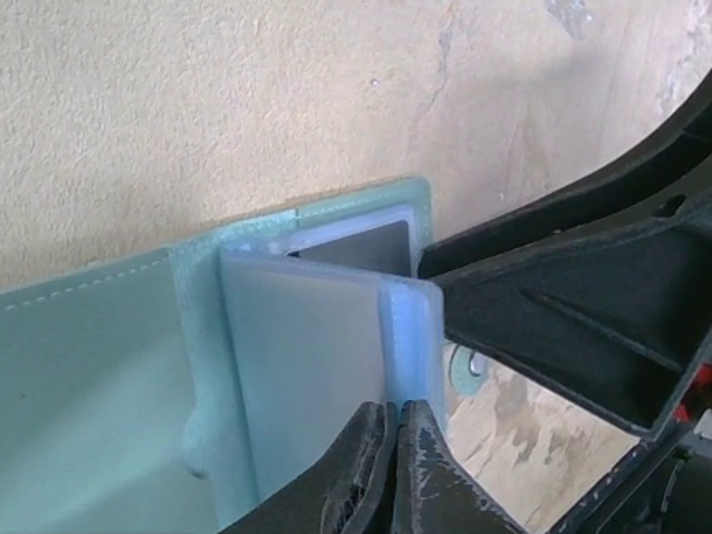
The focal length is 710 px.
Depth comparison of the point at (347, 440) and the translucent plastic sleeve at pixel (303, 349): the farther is the translucent plastic sleeve at pixel (303, 349).
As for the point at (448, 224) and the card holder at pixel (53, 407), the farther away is the point at (448, 224).
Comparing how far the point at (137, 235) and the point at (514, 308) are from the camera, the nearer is the point at (137, 235).
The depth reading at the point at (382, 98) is two hundred twenty-five millimetres.
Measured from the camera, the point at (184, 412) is one hundred eighty-nine millimetres away.
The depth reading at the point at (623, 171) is two hundred eleven millimetres.
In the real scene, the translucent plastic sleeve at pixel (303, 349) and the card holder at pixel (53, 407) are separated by fifty-six millimetres, point to point.
